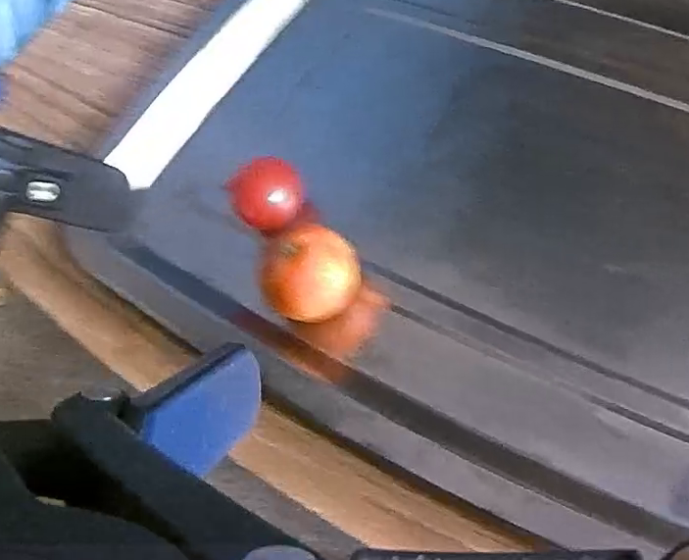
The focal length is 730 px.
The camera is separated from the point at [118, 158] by 27.7 centimetres.
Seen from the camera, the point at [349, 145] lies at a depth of 26.7 centimetres.
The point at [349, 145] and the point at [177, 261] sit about 7.6 centimetres from each other.
